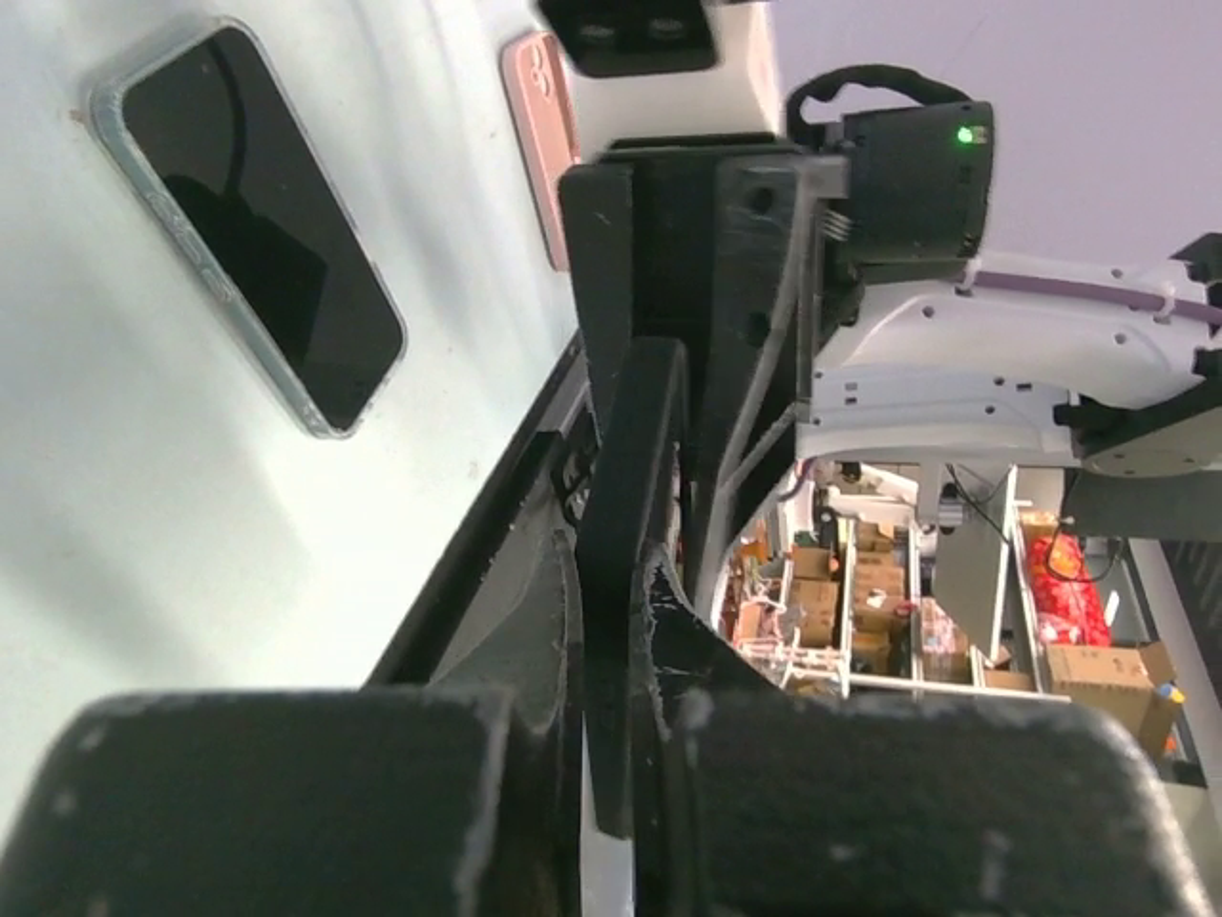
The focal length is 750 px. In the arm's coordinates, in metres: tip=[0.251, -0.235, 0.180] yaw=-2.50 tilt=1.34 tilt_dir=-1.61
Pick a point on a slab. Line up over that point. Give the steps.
Slab: pixel (627, 554)
Going straight down, the gripper lands at: (37, 525)
Error right in the image ≈ -0.018 m, ignoring height (the point only appears right of the landing spot because of the viewpoint)
Error up in the image ≈ 0.002 m
Image right, in the arm's axes = (cos(yaw), sin(yaw)) = (cos(-2.50), sin(-2.50)) = (-0.801, -0.598)
Image up, in the arm's axes = (-sin(yaw), cos(yaw)) = (0.598, -0.801)
Move = error right × image right + error up × image up = -0.018 × (-0.801, -0.598) + 0.002 × (0.598, -0.801) = (0.016, 0.009) m
Target = tip + move = (0.251, -0.235) + (0.016, 0.009) = (0.267, -0.226) m
Length of the move = √(0.016² + 0.009²) = 0.018 m
Lined up before moving (within 0.02 m)? 0.018 < 0.02, so yes
